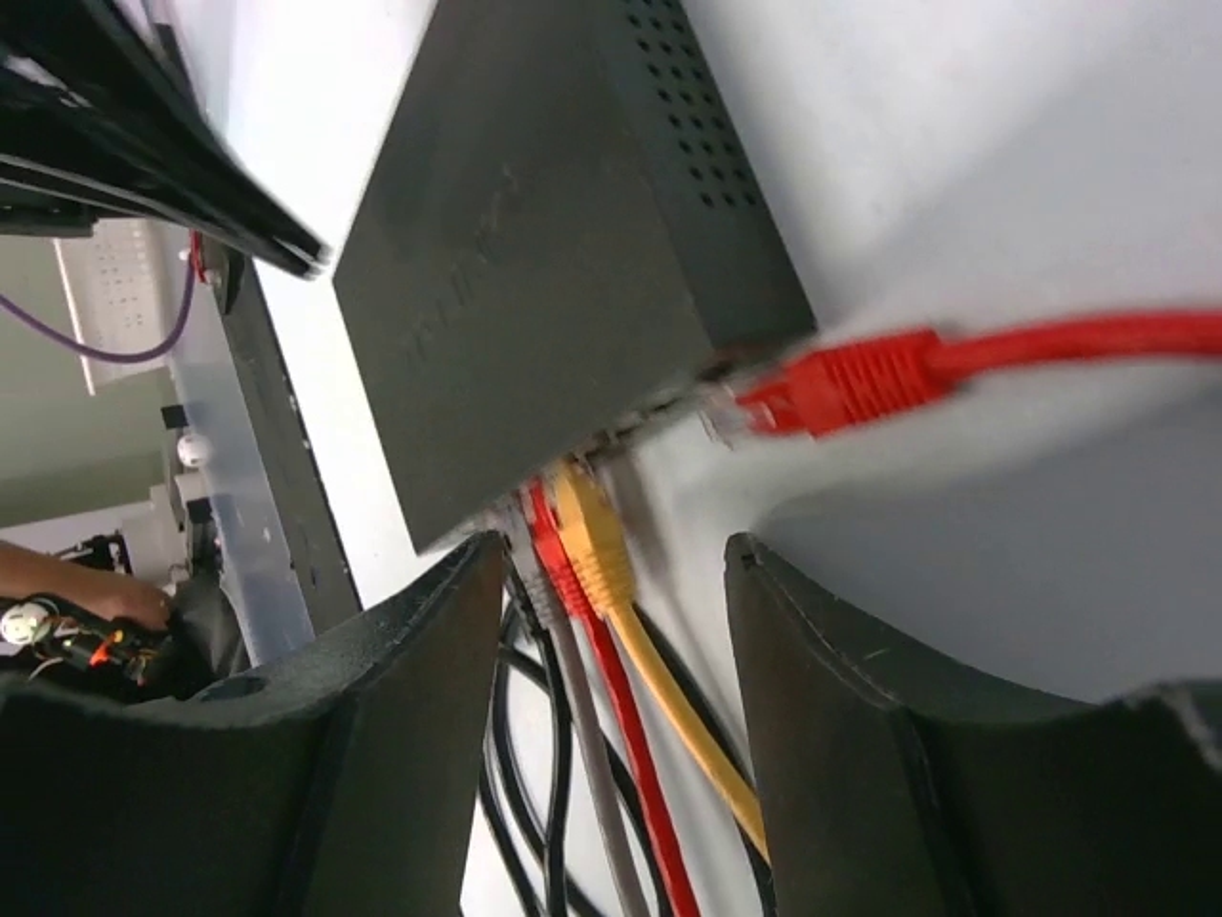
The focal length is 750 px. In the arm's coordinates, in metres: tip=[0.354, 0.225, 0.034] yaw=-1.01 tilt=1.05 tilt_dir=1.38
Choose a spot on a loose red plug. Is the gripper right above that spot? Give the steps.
Loose red plug: pixel (841, 383)
Where the gripper would land: (692, 525)
Gap right in the image ≈ 0.042 m
Gap up in the image ≈ 0.037 m
Image right, in the arm's axes = (cos(yaw), sin(yaw)) = (cos(-1.01), sin(-1.01)) = (0.532, -0.847)
Image up, in the arm's axes = (-sin(yaw), cos(yaw)) = (0.847, 0.532)
Move = gap right × image right + gap up × image up = 0.042 × (0.532, -0.847) + 0.037 × (0.847, 0.532) = (0.054, -0.016) m
Target = tip + move = (0.354, 0.225) + (0.054, -0.016) = (0.408, 0.209) m
Length of the move = √(0.054² + (-0.016)²) = 0.056 m
Lined up (within 0.02 m)? 0.056 ≥ 0.02, so no
